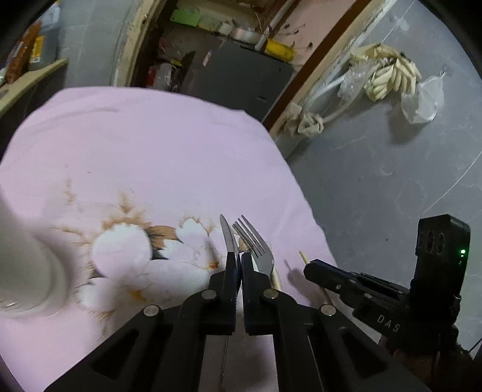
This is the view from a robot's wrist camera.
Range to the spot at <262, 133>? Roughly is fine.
14 inches
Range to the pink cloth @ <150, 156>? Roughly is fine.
7 inches
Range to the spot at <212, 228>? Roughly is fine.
7 inches
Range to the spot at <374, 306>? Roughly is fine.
4 inches
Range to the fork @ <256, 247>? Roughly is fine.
7 inches
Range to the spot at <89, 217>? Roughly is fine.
5 inches
